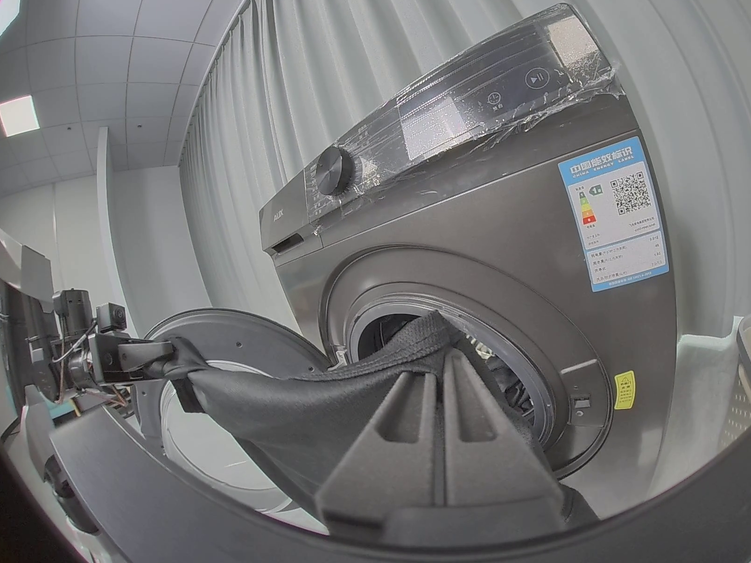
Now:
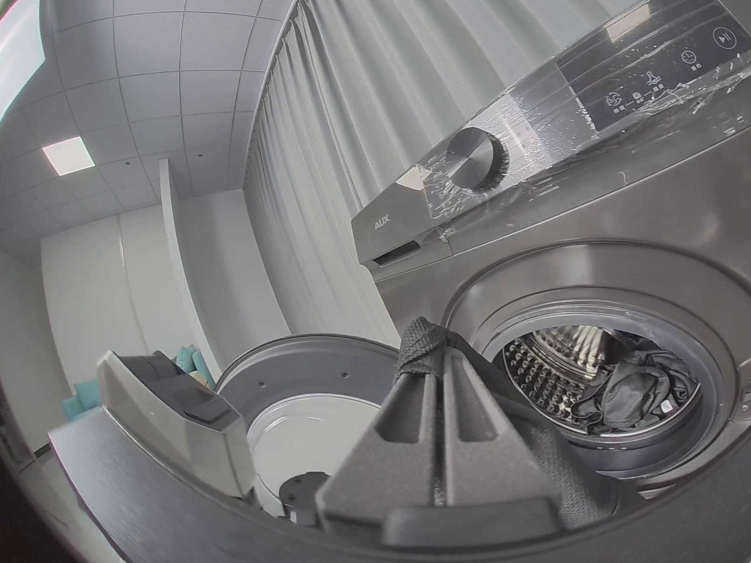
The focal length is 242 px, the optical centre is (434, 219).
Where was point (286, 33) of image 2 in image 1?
[244, 11]
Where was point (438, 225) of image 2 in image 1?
[311, 222]
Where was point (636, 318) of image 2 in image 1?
[452, 314]
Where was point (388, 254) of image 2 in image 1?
[282, 243]
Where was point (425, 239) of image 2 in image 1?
[305, 233]
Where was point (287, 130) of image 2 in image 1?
[228, 109]
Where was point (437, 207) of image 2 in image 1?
[312, 208]
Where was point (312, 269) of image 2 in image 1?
[240, 255]
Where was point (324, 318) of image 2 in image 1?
[250, 307]
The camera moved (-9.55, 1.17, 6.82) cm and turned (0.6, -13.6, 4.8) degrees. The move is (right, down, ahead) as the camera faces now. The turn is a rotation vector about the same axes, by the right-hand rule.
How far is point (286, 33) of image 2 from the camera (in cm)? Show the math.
In image 1: (244, 11)
Lens distortion: too large to triangulate
Depth ≈ 166.8 cm
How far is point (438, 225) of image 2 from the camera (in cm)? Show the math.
In image 1: (311, 222)
Lens distortion: too large to triangulate
Depth ≈ 27.9 cm
